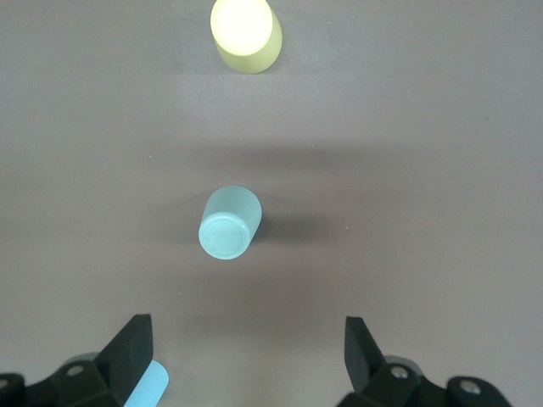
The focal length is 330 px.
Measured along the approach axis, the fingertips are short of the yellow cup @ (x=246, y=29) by 6 in.
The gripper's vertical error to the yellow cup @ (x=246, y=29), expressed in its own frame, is 8 in up.
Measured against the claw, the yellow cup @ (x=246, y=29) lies left.
